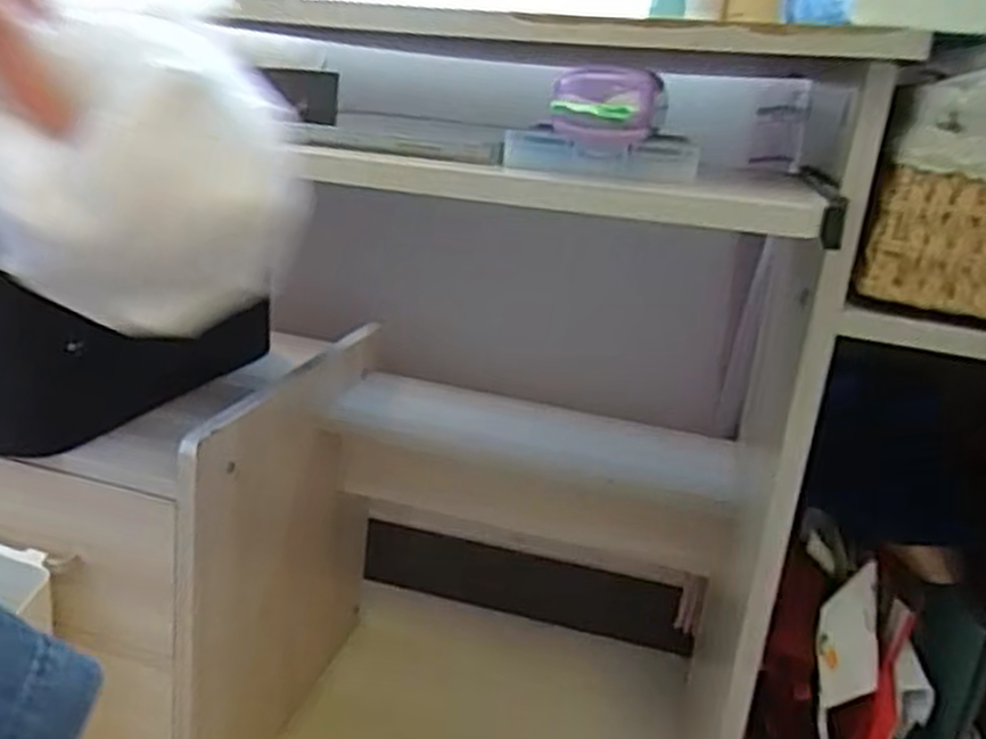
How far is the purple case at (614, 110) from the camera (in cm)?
47.8
